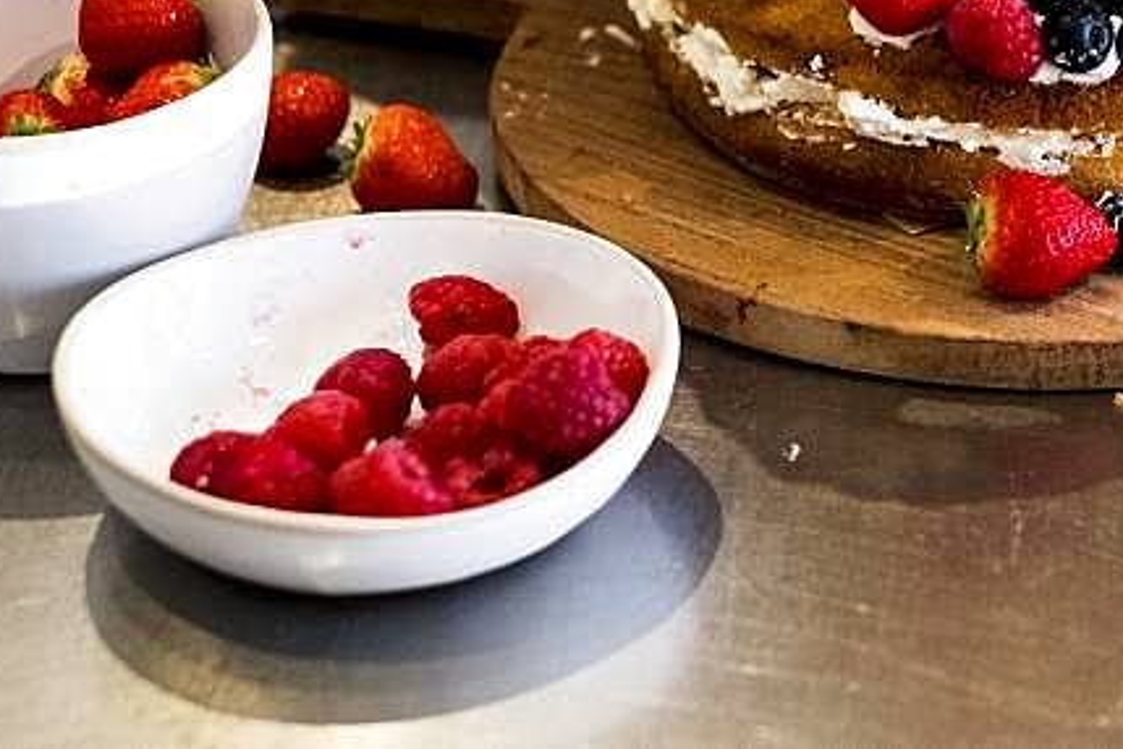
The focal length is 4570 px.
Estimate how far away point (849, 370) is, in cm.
113.9
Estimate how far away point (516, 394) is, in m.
1.048
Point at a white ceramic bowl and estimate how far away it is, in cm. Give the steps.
Location: (291, 339)
Opposite edges: (61, 417), (679, 349)
Size in the image = sqrt((679 - 61)^2 + (417 - 349)^2) = 622 px
Actual size ≈ 14.8 cm
Depth = focal length * actual size / size in the image = 4570 * 14.8 / 622 = 108.7 cm
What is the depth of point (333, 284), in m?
1.119
